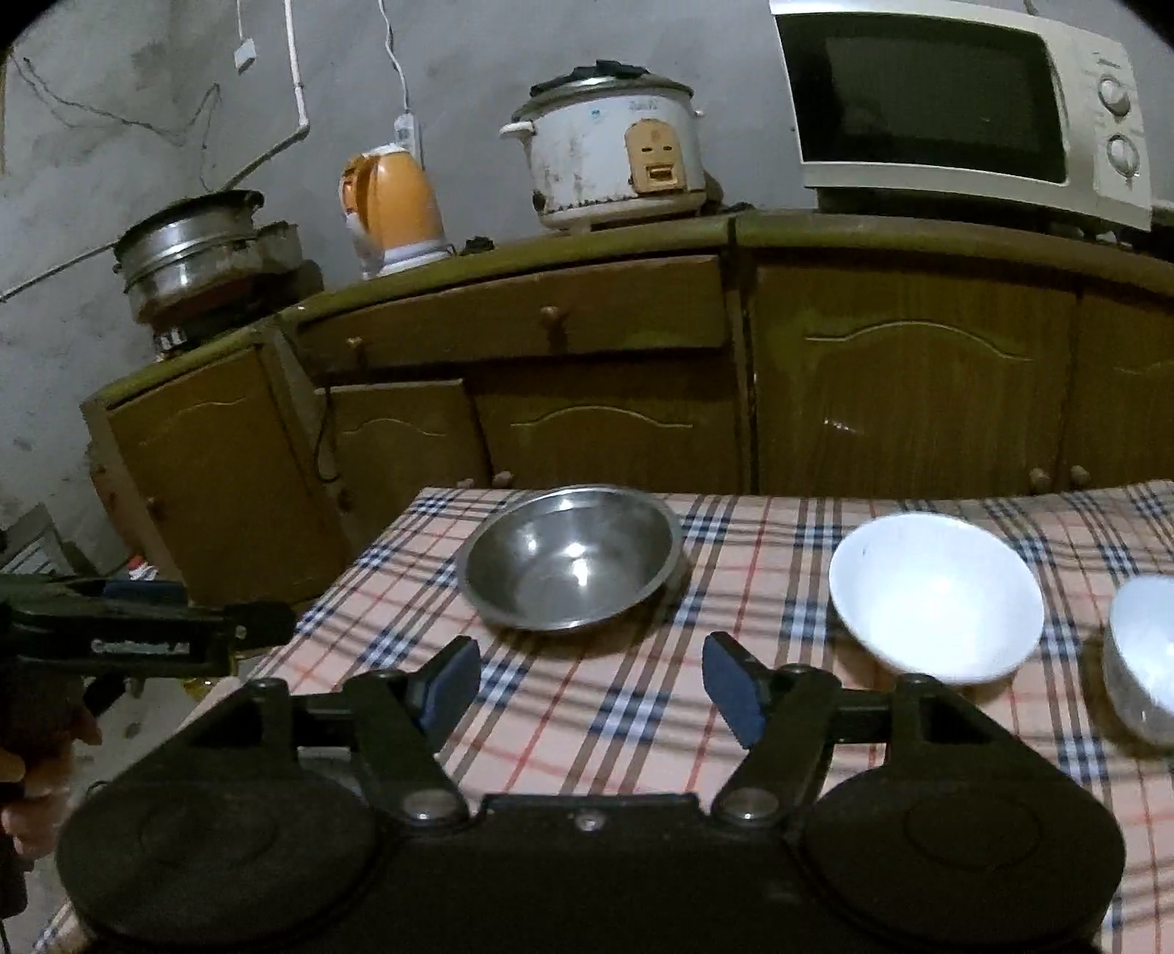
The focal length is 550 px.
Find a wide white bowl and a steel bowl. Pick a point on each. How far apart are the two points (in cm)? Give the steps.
Wide white bowl: at (936, 595), depth ≈ 33.3 cm
Steel bowl: at (569, 558), depth ≈ 46.1 cm
Difference across the image ≈ 26.6 cm
Depth difference = 46.1 − 33.3 = 12.8 cm
Straight-line distance = √(difference across the image² + depth difference²) = √(26.6² + 12.8²) = 29.5 cm
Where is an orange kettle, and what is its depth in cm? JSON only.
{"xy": [397, 213], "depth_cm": 78.5}
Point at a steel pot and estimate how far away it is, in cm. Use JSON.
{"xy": [199, 250], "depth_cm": 75.2}
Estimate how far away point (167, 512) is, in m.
0.886
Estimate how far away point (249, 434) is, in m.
0.893
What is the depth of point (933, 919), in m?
0.032
